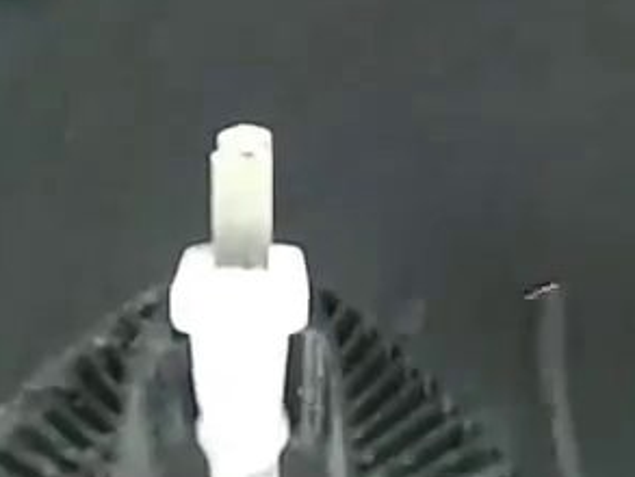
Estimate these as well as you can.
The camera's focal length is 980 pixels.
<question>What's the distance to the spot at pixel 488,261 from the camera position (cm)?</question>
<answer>26.1 cm</answer>
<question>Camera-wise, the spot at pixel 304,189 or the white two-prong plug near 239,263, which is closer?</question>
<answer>the white two-prong plug near 239,263</answer>
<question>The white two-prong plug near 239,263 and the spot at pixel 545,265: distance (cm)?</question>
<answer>16.0 cm</answer>
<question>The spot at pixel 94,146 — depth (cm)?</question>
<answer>23.4 cm</answer>
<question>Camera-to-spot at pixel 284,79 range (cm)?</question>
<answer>23.3 cm</answer>
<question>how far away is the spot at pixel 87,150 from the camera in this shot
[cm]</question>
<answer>23.4 cm</answer>
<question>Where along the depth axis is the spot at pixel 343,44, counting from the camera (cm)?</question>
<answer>23.1 cm</answer>
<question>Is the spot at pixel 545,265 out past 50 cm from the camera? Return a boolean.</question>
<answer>false</answer>
